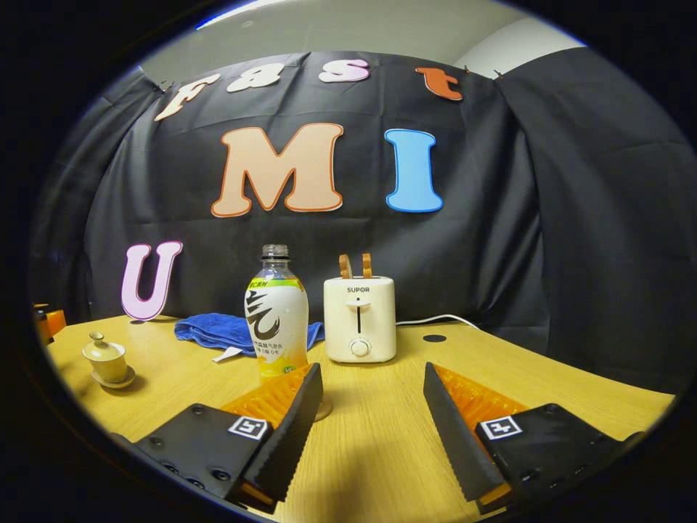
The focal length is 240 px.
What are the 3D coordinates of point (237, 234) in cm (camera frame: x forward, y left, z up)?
(63.4, 32.9, 9.1)

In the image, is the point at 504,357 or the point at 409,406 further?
the point at 504,357

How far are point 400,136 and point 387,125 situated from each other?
0.067m

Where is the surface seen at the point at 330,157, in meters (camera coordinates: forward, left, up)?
(0.616, 0.059, 0.338)

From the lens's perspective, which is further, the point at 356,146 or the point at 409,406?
the point at 356,146

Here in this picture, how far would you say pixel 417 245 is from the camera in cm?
61.0

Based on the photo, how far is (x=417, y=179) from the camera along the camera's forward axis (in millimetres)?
607

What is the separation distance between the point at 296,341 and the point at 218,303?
22.53 inches

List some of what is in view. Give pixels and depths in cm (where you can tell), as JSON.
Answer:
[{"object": "water bottle", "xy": [276, 317]}, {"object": "teacup", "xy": [105, 357]}, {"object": "coaster", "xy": [324, 410], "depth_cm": 22.7}, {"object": "table", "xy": [377, 450]}, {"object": "toaster", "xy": [359, 319], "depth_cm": 37.7}, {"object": "folded blue towel", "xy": [226, 333], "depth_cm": 45.7}]

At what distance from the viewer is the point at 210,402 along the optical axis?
8.23 inches

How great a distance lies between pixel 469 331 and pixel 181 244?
0.922 meters

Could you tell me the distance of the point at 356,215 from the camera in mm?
625

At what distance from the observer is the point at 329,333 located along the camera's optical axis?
15.47 inches

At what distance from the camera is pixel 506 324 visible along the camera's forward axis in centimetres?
54.9

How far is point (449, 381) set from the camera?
10.7cm

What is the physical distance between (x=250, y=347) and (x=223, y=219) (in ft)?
1.443

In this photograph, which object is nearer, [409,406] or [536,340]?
[409,406]

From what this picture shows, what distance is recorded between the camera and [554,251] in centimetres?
43.3
